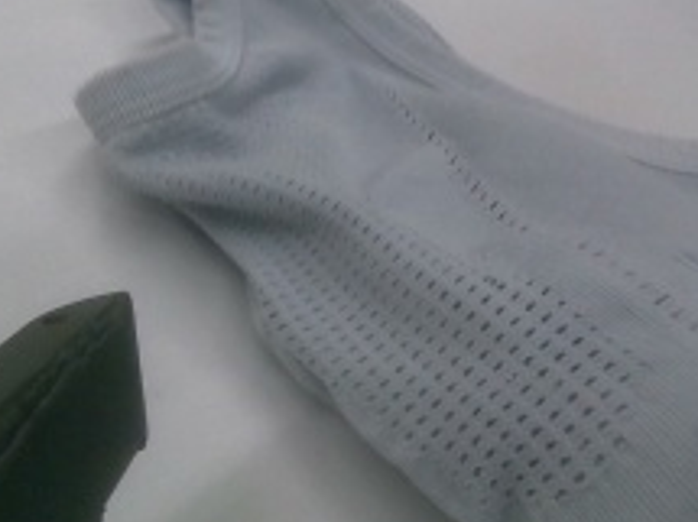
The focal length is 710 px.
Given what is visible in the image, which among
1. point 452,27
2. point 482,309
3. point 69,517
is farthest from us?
point 452,27

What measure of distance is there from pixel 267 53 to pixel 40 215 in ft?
0.238

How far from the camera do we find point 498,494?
111 mm

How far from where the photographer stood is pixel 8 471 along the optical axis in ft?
0.206

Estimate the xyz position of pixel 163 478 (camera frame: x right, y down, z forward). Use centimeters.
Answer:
(-3.6, 4.2, 13.8)

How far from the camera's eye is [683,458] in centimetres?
9.9

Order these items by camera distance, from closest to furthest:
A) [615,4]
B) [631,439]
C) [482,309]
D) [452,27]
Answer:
1. [631,439]
2. [482,309]
3. [452,27]
4. [615,4]

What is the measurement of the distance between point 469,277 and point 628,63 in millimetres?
232

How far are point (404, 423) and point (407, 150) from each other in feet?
0.266

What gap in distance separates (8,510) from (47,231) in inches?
4.66

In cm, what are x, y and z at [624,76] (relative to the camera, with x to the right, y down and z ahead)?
(12.2, -8.2, 30.8)

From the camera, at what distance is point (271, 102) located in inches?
7.37

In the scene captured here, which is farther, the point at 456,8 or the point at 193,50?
the point at 456,8

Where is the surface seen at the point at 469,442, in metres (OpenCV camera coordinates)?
(0.020, 0.030, 0.116)

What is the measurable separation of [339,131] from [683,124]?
182 millimetres

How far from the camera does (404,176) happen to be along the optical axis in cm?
17.2

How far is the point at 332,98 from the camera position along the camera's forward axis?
19.3 cm

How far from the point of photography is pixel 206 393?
15.2 cm

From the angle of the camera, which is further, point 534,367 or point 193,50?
point 193,50

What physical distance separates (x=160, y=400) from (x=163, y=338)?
16 millimetres

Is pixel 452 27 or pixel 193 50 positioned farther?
pixel 452 27

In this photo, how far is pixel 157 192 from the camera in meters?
0.169

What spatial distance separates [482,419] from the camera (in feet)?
0.382
